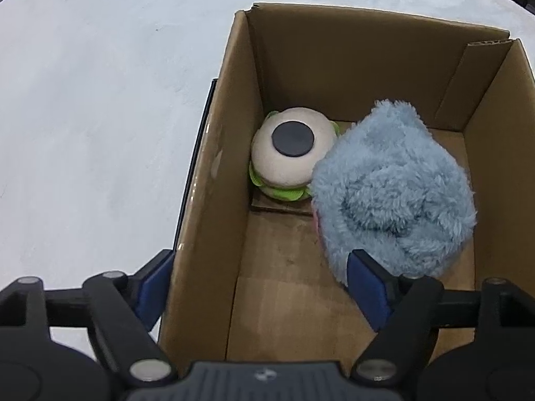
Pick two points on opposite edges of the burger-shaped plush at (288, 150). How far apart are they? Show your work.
True span ≈ 5.8 cm
Edge pixels: (267, 194), (309, 108)
Span in pixels = sqrt((309 - 267)^2 + (194 - 108)^2) = 96 px
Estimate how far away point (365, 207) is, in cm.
16.4
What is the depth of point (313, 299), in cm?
20.2
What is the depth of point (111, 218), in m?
0.26
